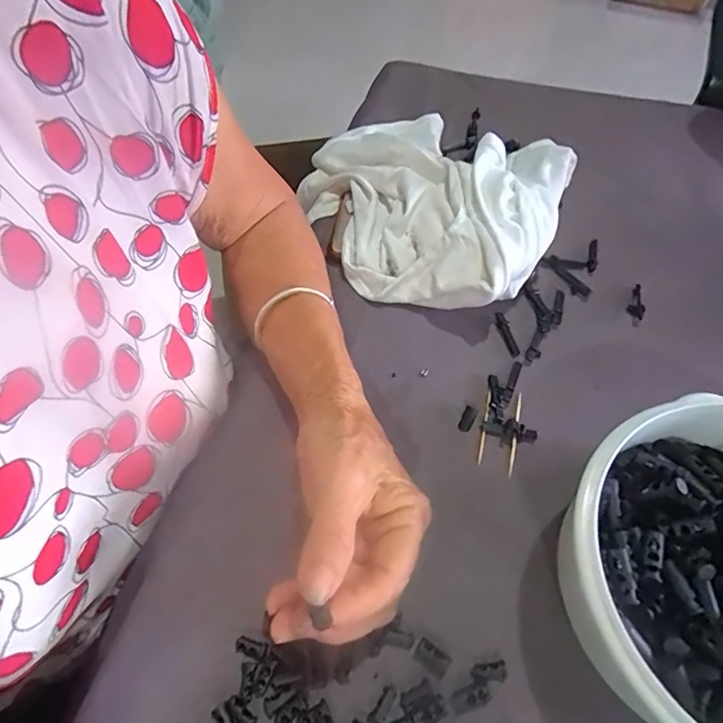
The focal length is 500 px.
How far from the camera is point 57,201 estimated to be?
20.3 centimetres

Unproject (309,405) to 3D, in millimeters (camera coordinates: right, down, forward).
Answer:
(-31, 26, 294)

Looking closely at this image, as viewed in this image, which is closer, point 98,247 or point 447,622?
point 98,247

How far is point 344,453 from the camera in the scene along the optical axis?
24.3 centimetres

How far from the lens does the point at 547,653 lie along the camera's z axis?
0.861 ft

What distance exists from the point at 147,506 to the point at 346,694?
15.4cm

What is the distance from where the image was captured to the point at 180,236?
0.910 ft

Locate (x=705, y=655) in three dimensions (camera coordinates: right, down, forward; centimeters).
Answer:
(15.3, 13.1, 22.0)

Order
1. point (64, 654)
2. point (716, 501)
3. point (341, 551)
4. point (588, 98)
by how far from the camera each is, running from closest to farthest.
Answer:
point (341, 551) → point (716, 501) → point (64, 654) → point (588, 98)

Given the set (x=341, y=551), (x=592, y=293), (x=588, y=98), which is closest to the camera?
(x=341, y=551)

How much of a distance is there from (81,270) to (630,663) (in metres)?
0.281

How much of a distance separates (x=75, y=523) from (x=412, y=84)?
51.0cm

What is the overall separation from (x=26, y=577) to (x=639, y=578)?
28.1 cm

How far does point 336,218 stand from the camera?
0.428 m

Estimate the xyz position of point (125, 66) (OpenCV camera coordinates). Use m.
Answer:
(-0.100, -0.125, 0.211)

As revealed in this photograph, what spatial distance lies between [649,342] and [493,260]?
0.436ft

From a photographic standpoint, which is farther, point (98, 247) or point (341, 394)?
point (341, 394)

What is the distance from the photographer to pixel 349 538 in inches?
8.72

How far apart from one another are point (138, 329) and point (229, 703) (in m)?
0.194

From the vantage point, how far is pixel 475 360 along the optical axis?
0.357m

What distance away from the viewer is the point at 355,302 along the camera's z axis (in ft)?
1.268

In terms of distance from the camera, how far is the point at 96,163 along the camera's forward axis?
0.720 feet

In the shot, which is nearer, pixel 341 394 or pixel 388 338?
pixel 341 394
